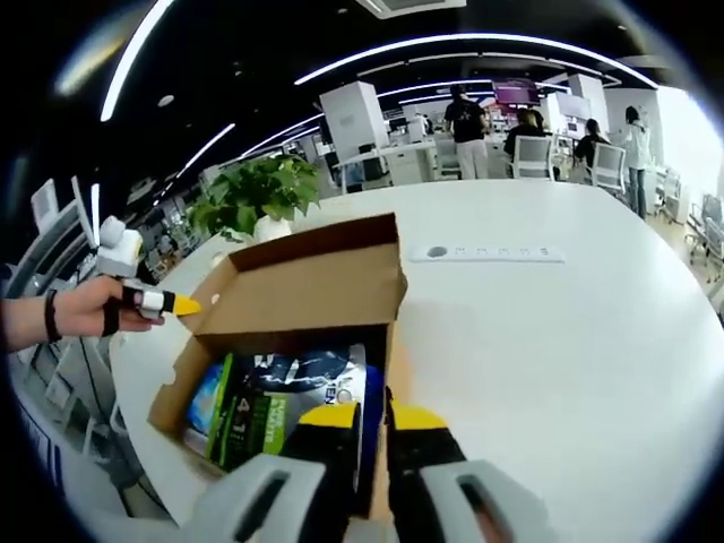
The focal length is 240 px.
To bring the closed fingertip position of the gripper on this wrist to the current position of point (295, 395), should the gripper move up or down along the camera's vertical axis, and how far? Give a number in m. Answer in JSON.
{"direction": "down", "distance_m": 0.027}

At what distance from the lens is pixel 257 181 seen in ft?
1.620

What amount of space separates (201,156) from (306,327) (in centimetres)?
688.4

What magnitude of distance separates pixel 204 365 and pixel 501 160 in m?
2.959

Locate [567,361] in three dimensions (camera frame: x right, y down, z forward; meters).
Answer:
(0.217, 0.079, 0.192)

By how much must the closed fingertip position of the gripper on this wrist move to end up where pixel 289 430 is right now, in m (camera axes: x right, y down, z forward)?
(-0.073, 0.048, 0.020)

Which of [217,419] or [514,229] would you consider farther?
[514,229]

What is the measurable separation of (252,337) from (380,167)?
4575 millimetres

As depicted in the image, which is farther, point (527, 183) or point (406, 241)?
point (527, 183)

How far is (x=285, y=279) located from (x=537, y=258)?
1.343 feet

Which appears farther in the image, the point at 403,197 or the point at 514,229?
the point at 403,197

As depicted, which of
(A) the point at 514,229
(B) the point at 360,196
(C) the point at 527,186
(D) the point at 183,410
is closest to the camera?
(D) the point at 183,410

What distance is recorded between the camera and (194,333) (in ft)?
0.886

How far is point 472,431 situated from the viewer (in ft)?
0.586

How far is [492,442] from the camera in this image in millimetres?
163

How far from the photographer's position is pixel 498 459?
148 mm

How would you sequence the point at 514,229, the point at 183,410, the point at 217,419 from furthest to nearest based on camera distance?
the point at 514,229 > the point at 183,410 > the point at 217,419

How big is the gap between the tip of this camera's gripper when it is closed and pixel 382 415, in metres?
0.030

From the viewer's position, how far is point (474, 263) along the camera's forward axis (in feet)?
1.253

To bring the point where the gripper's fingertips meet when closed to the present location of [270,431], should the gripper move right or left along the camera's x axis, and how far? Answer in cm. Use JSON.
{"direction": "left", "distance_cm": 9.0}

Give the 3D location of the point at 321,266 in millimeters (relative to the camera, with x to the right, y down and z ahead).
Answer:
(-66, -32, 309)

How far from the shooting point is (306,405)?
160mm

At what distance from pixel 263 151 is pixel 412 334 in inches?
263.18

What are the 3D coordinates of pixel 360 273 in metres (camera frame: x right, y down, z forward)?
(-0.014, -0.020, 0.273)

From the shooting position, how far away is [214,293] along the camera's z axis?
0.318 meters

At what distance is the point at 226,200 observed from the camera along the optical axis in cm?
47.9

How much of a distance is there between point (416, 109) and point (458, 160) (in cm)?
402.3
